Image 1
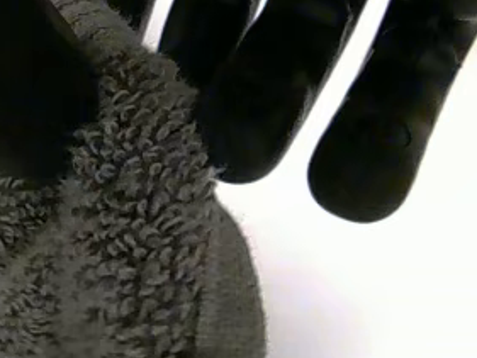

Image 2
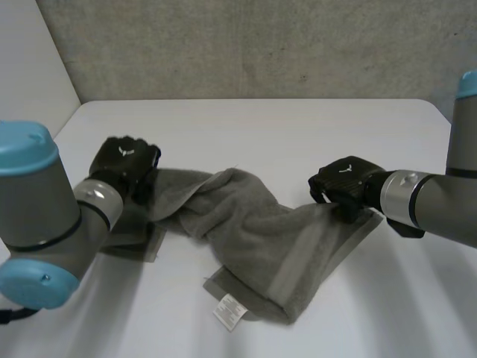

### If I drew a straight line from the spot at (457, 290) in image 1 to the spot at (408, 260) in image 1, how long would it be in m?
~0.027 metres

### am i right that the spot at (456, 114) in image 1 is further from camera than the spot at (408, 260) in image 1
Yes

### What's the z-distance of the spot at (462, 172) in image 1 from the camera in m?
~0.404 metres

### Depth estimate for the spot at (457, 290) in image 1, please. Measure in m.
~0.328 metres

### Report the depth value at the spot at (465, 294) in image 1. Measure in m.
~0.329 metres

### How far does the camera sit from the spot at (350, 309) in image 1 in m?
~0.288 metres

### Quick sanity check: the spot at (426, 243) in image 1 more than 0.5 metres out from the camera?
No

